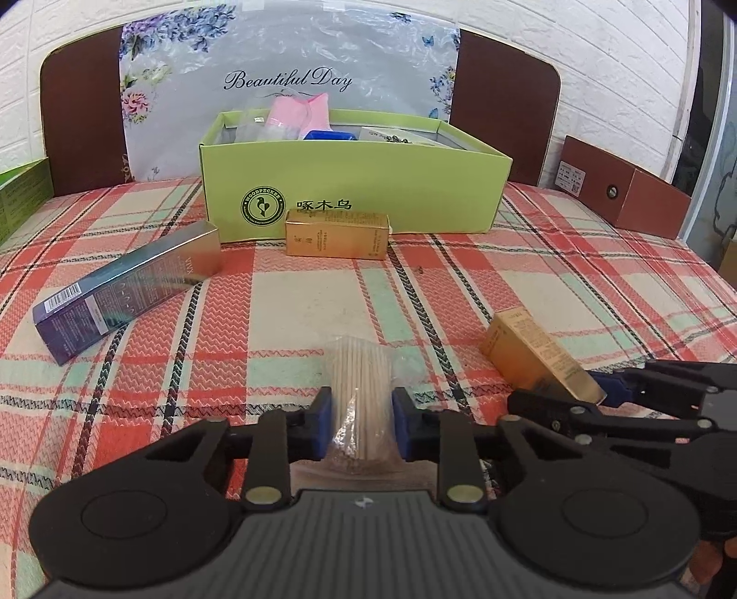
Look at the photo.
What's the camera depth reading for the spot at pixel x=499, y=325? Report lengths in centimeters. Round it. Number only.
19

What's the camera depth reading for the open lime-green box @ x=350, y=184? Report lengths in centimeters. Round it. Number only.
26

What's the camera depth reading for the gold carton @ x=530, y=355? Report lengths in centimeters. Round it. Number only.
17

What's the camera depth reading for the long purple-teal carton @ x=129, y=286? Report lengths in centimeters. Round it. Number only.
18

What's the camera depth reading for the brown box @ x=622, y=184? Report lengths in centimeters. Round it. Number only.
40

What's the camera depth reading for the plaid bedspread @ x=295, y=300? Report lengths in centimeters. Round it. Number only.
22

